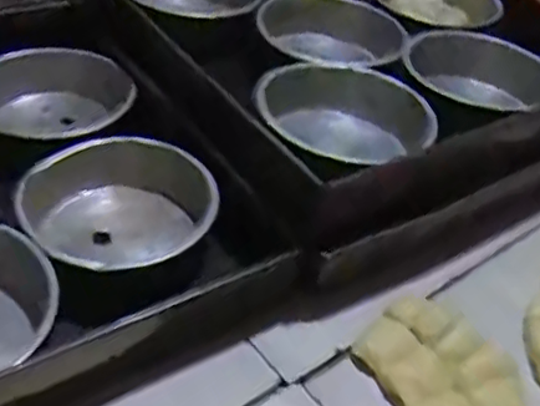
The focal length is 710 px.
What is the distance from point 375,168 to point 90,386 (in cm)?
25.5

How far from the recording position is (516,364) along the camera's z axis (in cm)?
54.4

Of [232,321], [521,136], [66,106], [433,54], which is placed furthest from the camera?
[433,54]

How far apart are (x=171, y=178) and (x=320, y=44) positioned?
0.867 feet

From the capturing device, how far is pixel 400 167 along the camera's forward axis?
0.552m

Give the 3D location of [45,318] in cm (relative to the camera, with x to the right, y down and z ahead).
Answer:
(-15.2, 7.8, 48.8)

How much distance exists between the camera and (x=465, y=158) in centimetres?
59.4

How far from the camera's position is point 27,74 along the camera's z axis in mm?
751

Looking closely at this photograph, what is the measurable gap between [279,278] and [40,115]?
1.160ft

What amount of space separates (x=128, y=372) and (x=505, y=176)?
14.76 inches

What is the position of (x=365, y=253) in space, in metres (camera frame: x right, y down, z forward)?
(0.076, 0.040, 0.569)

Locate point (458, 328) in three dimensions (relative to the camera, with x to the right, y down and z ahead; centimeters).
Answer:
(14.6, 9.7, 55.1)

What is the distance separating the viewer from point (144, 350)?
0.500 metres

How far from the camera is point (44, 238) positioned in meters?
0.582

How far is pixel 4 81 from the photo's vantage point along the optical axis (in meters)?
0.738

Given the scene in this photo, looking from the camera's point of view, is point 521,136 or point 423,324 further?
point 521,136

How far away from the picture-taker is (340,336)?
57.0cm

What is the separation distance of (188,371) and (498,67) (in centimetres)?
56.1

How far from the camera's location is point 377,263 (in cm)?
59.4

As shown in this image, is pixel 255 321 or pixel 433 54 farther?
pixel 433 54

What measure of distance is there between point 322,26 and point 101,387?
0.497 m

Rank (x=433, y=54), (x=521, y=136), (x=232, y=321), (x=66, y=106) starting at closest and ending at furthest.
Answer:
(x=232, y=321) < (x=521, y=136) < (x=66, y=106) < (x=433, y=54)
